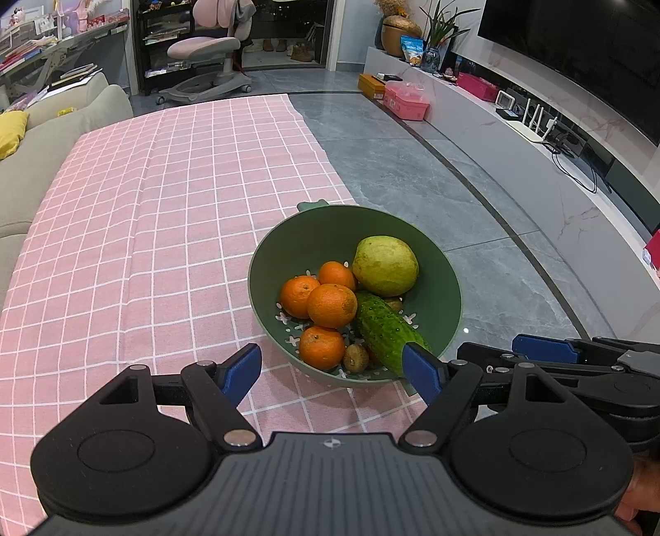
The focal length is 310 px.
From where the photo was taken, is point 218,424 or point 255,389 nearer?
point 218,424

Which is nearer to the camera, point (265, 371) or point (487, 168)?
point (265, 371)

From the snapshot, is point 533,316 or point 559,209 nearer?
point 533,316

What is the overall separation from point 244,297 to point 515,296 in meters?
0.931

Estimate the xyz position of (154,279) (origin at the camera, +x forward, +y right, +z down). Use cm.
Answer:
(33.4, -21.7, 0.5)

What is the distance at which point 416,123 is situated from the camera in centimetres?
171.2

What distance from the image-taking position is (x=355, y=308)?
28.0 centimetres

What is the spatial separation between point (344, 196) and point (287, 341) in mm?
262

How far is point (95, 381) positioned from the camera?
244mm

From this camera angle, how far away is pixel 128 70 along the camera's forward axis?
5.255 ft

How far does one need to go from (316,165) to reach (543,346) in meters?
0.458

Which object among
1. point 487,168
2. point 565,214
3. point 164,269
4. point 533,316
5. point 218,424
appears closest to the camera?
point 218,424

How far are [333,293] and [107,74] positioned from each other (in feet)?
8.897

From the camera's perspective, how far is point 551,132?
1.125 m

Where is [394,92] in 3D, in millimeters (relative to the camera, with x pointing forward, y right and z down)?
(1670, 393, -1157)

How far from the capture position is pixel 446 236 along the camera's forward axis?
106.1cm

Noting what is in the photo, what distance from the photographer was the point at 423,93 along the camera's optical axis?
5.501 ft

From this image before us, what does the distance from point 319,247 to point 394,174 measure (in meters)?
1.068

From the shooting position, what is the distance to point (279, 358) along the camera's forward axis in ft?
0.977

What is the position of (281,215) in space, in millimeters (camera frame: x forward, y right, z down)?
(428, -70, -85)

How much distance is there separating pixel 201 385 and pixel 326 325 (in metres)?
0.197

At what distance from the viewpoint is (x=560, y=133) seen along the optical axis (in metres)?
1.082

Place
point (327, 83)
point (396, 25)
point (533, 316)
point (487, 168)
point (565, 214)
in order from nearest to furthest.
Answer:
point (533, 316)
point (565, 214)
point (487, 168)
point (396, 25)
point (327, 83)
